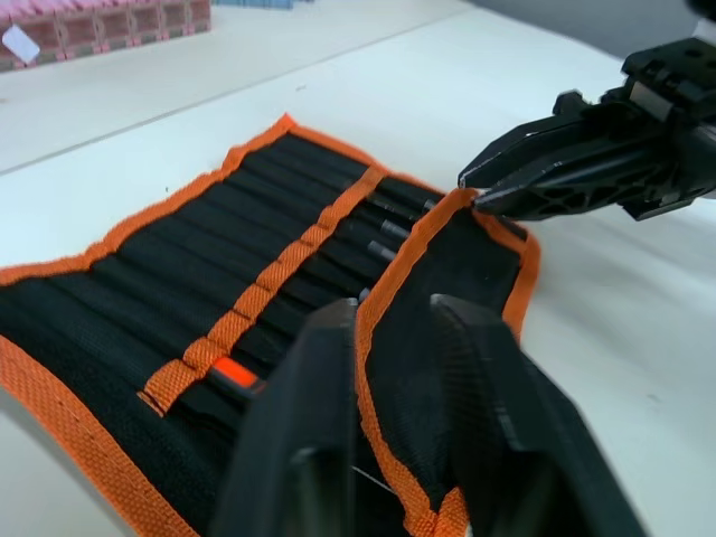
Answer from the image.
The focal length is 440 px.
<question>Looking from the camera, how much further away is the spot at column 370, row 309 than the spot at column 102, row 342?</question>
<answer>The extra depth of the spot at column 370, row 309 over the spot at column 102, row 342 is 2.7 centimeters.</answer>
<question>am i right that the spot at column 278, row 222 is further from camera than the spot at column 26, row 324
(Y/N)</question>
<answer>Y</answer>
<question>does the spot at column 20, row 318 sit further than 6 centimeters away from the lens
(Y/N)</question>
<answer>Y</answer>
<question>Distance of the spot at column 220, row 253 from the lens?</question>
<answer>The depth of the spot at column 220, row 253 is 18.5 centimeters.</answer>
<question>How much distance separates the camera from the spot at column 632, row 197?</question>
<answer>From the viewpoint of this photo, the spot at column 632, row 197 is 17.6 centimeters away.</answer>
